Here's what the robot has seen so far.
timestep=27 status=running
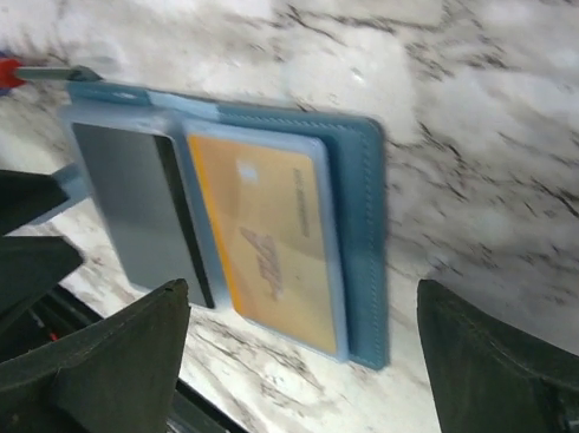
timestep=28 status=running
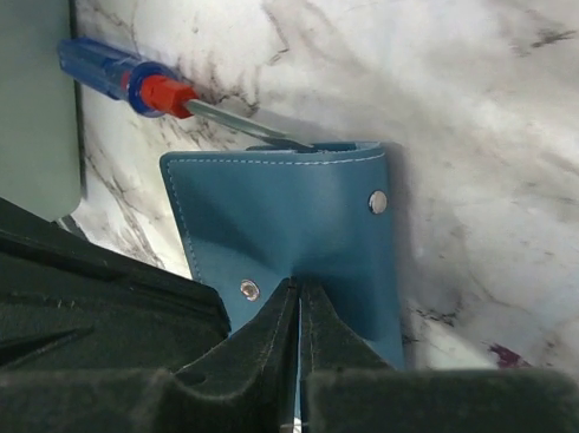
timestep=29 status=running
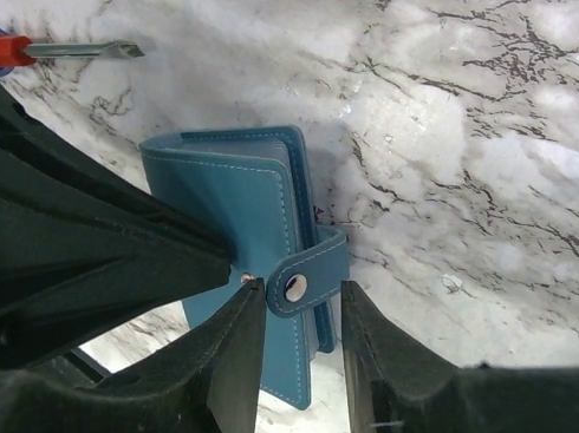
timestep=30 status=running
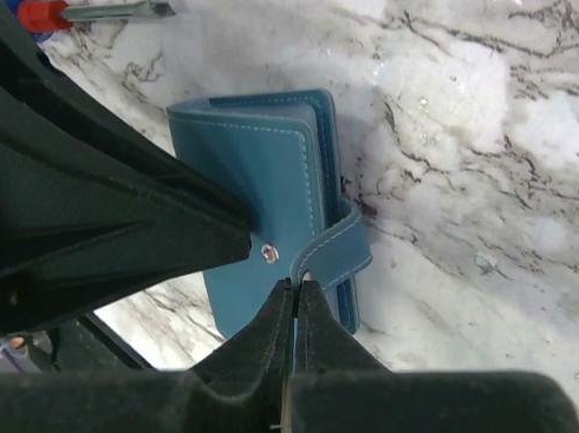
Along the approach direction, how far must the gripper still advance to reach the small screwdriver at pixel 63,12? Around 12.6cm.
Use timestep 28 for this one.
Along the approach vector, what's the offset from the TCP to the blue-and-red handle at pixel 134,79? Around 9.2cm.
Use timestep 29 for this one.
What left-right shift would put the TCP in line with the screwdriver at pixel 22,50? Left by 12.7cm.
